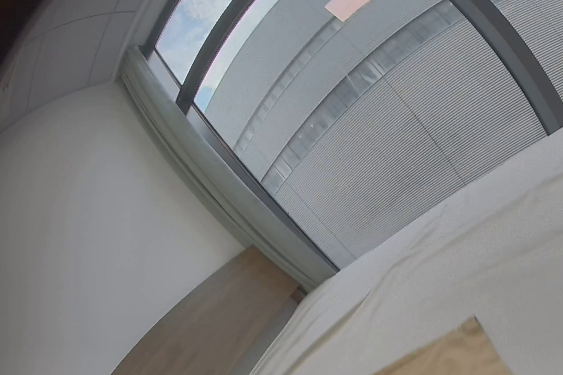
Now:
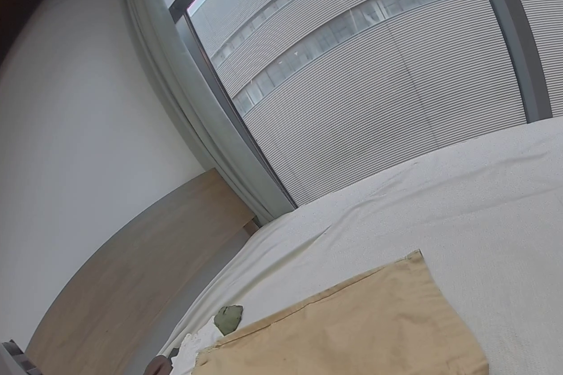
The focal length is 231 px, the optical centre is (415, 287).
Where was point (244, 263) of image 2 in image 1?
[293, 336]
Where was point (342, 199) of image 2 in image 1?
[380, 257]
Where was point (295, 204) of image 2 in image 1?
[336, 268]
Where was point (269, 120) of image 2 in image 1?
[296, 192]
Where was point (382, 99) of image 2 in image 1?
[398, 150]
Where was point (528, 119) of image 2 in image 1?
[548, 129]
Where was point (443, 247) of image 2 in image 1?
[503, 307]
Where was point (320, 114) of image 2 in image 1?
[343, 177]
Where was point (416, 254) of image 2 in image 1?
[471, 322]
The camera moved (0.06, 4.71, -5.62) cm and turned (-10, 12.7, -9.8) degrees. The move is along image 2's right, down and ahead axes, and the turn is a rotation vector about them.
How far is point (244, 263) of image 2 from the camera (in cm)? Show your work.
Match in image 1: (293, 336)
Lens distortion: too large to triangulate
Depth ≈ 78.8 cm
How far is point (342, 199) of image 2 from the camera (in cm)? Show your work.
Match in image 1: (380, 257)
Lens distortion: too large to triangulate
Depth ≈ 83.1 cm
